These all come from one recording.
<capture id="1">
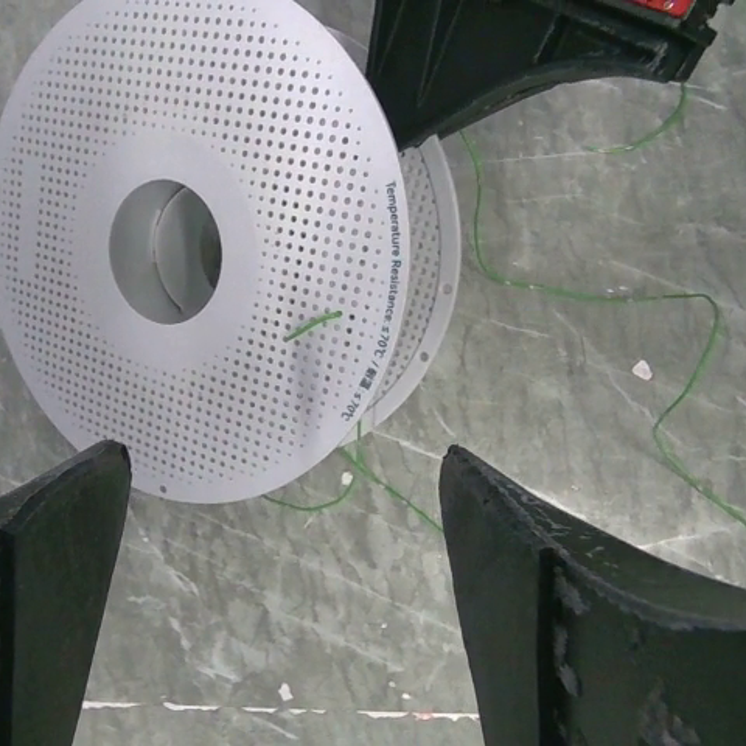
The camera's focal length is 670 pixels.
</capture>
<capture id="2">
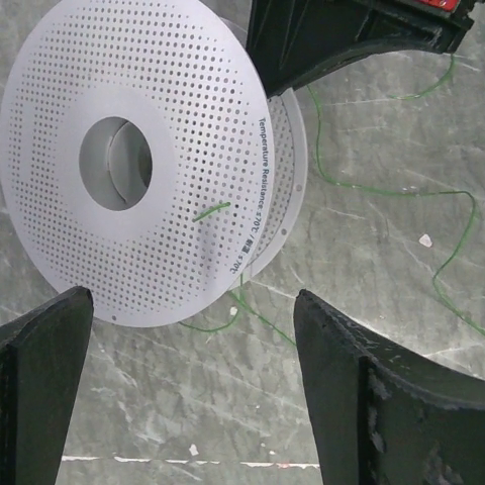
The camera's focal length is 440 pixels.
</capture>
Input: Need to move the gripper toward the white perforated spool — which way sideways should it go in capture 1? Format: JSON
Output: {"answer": "left"}
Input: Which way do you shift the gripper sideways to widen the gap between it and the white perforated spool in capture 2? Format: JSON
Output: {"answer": "right"}
